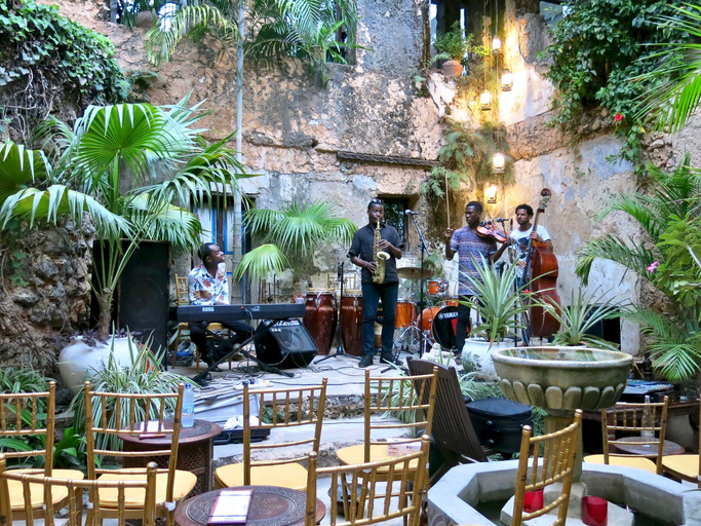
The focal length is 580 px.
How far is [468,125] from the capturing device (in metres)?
8.54

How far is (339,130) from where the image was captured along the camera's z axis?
25.9 feet

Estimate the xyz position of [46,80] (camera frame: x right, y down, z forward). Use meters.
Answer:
(-2.13, -1.28, 4.07)

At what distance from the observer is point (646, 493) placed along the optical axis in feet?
7.24

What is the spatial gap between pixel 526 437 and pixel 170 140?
314 cm

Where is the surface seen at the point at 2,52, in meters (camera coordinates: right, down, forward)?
(-2.25, -1.36, 3.76)

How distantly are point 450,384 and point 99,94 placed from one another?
370cm

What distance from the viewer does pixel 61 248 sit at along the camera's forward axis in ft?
13.5

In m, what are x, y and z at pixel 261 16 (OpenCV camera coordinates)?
(-1.10, -3.02, 7.14)

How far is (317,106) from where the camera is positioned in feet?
25.6

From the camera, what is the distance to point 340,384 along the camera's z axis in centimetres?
468

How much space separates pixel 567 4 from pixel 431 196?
9.83ft

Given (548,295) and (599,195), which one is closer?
(548,295)

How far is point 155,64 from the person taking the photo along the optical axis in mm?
6826

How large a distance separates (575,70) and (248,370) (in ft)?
15.4

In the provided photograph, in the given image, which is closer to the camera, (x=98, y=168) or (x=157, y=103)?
(x=98, y=168)

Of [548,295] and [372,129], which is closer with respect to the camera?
[548,295]

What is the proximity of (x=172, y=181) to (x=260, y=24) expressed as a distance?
4502 millimetres

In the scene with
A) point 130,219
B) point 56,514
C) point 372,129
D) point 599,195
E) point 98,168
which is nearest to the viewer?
point 56,514

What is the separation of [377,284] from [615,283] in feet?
9.01

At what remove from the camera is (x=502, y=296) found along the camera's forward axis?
437 cm

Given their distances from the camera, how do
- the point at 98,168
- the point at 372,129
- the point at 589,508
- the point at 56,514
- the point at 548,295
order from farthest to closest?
the point at 372,129, the point at 548,295, the point at 98,168, the point at 56,514, the point at 589,508

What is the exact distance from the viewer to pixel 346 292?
20.5ft
